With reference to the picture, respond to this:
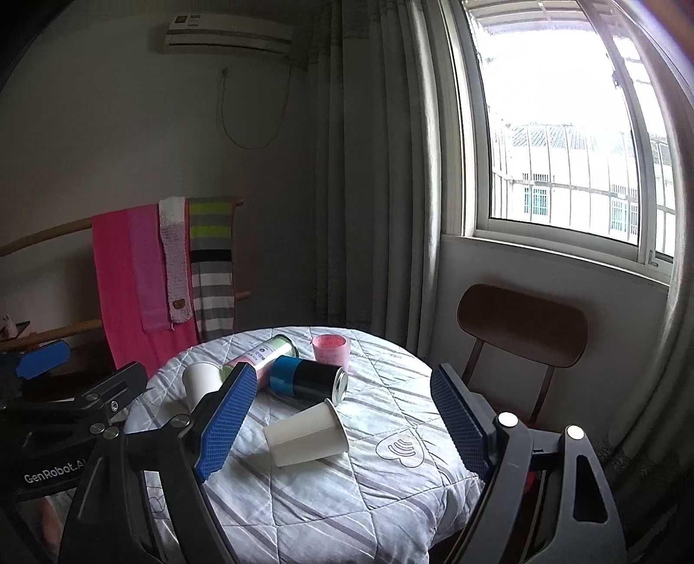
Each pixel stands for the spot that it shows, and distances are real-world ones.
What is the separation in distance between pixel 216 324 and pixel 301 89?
5.366 ft

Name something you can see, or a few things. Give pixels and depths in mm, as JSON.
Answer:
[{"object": "blue-and-black can", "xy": [308, 380], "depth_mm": 389}, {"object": "cream cup", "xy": [306, 434], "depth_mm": 268}]

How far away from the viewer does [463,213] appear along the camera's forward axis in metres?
0.890

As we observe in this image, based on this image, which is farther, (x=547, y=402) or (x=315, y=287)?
(x=315, y=287)

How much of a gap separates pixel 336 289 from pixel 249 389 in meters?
1.311

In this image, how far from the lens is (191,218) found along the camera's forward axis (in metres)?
1.046

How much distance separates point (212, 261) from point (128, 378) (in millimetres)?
1162

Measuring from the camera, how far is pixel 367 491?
240 millimetres

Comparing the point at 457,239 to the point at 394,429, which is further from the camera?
the point at 457,239

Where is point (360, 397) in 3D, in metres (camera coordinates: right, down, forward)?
(0.030, 0.164, 0.416)

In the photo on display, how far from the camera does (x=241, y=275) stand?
1.511 meters

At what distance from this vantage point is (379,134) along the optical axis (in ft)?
3.113

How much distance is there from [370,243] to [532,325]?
0.771m

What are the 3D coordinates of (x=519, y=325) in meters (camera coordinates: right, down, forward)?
(0.532, 0.084, 0.672)

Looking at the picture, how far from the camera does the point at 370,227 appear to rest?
1172 millimetres

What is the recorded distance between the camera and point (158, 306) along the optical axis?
3.303 feet

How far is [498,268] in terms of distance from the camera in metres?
0.794

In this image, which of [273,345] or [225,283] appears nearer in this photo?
[273,345]
